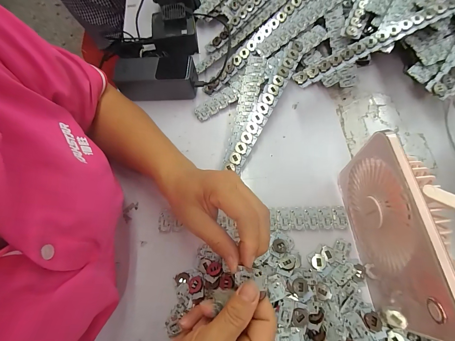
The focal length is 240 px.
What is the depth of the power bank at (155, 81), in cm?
42.0
